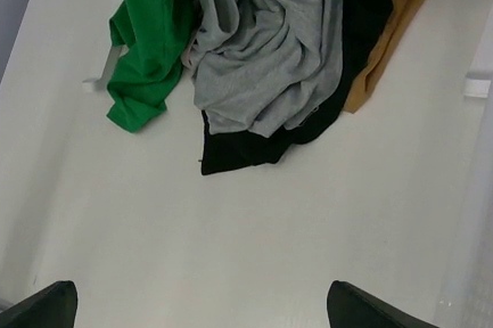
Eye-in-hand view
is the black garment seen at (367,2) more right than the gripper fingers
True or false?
true
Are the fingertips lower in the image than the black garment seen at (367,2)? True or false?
true
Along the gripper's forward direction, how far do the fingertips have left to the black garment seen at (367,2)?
35.1 cm
